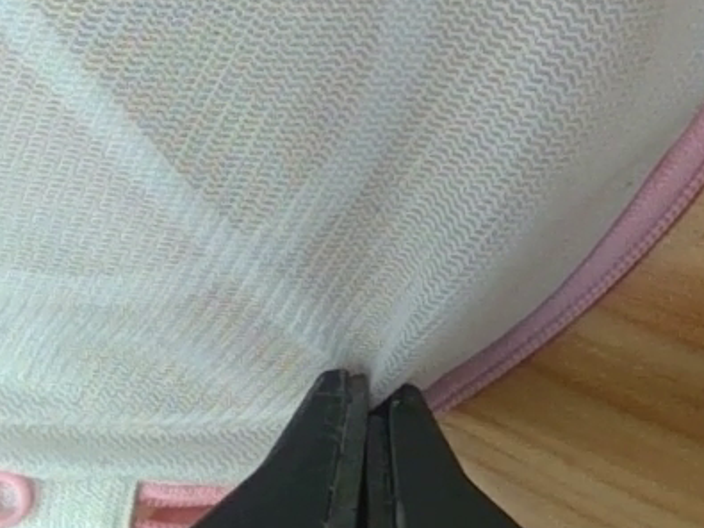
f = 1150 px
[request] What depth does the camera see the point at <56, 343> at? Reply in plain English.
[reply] From the lens, the point at <56, 343> is about 14 cm away.
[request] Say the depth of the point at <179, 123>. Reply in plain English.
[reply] From where the picture was taken, the point at <179, 123> is about 12 cm away.
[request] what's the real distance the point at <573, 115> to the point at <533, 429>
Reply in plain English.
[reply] As the crow flies, the point at <573, 115> to the point at <533, 429> is 5 cm.
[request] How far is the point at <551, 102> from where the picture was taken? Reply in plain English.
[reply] From the viewpoint of this photo, the point at <551, 102> is 12 cm away.
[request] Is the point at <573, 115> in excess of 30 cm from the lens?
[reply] no
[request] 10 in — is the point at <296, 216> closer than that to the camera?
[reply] yes
